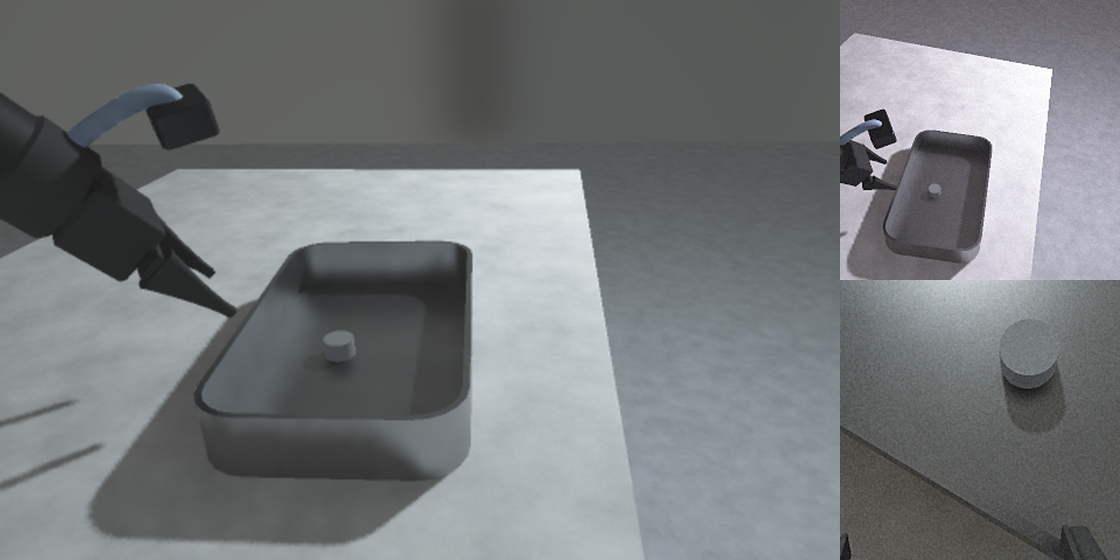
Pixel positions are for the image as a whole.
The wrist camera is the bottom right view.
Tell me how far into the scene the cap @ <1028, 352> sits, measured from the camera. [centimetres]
about 20.1 cm

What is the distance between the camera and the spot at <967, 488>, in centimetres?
about 15.6 cm

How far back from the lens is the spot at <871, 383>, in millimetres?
about 220 mm

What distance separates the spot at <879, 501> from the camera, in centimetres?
about 20.6 cm

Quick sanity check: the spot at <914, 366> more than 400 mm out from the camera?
no

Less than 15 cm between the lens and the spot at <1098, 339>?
no

